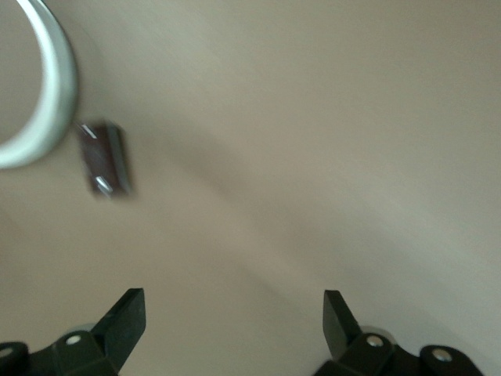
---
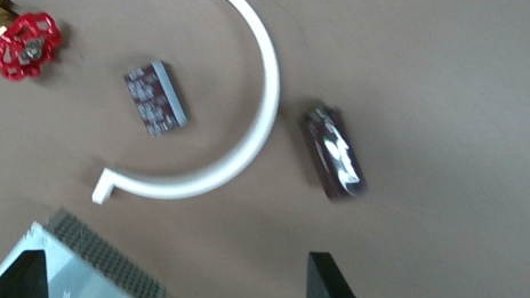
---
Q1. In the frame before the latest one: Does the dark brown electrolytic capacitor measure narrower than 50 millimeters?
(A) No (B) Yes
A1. B

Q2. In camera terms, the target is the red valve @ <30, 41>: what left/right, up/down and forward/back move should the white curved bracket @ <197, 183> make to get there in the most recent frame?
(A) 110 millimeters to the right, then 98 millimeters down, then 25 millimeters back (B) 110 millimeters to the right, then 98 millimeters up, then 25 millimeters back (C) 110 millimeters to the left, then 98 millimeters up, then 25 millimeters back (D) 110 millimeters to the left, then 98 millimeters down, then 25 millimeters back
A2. C

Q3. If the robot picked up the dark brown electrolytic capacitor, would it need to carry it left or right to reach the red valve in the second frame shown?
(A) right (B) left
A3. B

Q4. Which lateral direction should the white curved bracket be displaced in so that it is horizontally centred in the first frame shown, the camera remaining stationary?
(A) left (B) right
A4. B

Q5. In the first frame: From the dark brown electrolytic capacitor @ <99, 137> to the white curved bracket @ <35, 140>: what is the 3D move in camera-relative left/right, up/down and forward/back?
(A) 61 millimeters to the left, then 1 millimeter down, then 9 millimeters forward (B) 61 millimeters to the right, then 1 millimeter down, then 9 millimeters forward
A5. A

